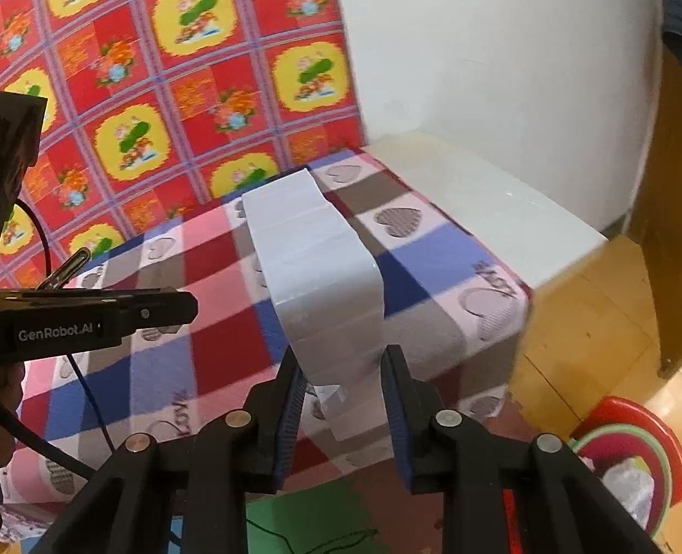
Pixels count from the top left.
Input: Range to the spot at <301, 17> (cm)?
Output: Around 38.5 cm.
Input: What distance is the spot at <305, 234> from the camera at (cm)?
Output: Around 10.0 cm.
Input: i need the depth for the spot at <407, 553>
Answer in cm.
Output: Around 64.4 cm.
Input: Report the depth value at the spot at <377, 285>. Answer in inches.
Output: Around 3.4 in.
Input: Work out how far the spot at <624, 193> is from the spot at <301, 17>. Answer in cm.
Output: Around 151.7 cm.
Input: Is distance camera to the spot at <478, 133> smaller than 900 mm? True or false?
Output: True.
